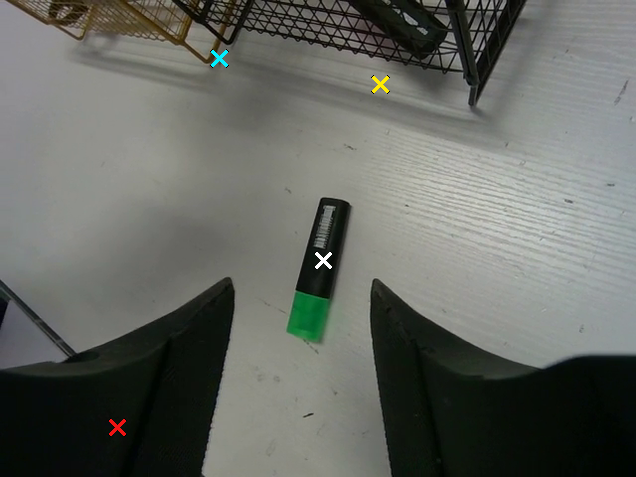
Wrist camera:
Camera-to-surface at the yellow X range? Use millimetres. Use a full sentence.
From the look of it, the surface at the yellow X is 297 millimetres from the camera.
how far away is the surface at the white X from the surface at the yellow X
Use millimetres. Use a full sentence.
Measured point to point, the surface at the yellow X and the surface at the white X are 141 millimetres apart.
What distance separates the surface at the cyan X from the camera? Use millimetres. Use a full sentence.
Relative to the camera, the surface at the cyan X sits at a depth of 383 millimetres.
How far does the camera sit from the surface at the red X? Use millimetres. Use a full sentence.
From where the picture was taken, the surface at the red X is about 63 millimetres away.
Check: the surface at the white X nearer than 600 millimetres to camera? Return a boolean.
True
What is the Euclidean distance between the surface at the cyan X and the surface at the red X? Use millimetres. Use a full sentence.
The distance of the surface at the cyan X from the surface at the red X is about 391 millimetres.
